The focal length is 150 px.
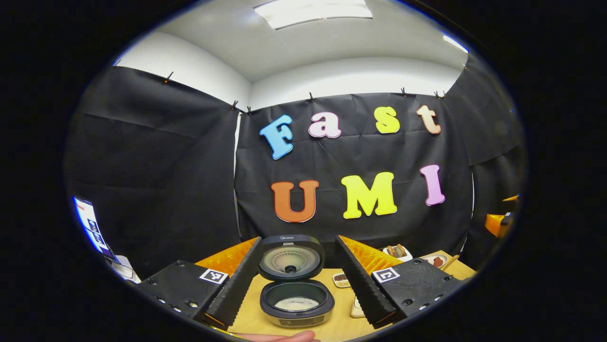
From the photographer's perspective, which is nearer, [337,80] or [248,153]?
[248,153]

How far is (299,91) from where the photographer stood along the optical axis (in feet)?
4.64

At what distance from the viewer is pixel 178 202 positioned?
608 mm

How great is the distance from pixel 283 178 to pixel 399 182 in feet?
2.42

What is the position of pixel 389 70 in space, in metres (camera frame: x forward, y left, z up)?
(1.065, -0.920, 1.226)

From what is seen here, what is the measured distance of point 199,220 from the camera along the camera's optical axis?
2.314 feet

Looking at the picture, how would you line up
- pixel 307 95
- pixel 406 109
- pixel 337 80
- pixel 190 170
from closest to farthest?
pixel 190 170 < pixel 406 109 < pixel 307 95 < pixel 337 80

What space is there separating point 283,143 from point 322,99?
0.51 meters

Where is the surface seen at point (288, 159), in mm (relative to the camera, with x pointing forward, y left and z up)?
(1005, 97, 93)

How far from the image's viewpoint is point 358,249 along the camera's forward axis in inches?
4.54

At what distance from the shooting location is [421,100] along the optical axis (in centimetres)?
77.3

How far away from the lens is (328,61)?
142.8cm

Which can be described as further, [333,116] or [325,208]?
[333,116]

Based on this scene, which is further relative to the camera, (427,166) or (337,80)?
(337,80)

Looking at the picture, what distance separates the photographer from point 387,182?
80.2 cm

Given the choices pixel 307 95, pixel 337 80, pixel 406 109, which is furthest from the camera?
pixel 337 80

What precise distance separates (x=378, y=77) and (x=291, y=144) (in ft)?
4.05

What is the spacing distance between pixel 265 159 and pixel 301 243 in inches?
31.42

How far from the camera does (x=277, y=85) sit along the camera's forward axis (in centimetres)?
152.3

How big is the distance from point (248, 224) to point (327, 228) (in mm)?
555

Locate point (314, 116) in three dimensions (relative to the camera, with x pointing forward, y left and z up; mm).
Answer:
(1035, -81, 458)

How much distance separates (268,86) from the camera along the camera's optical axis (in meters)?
1.56

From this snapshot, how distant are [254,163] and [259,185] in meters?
0.20
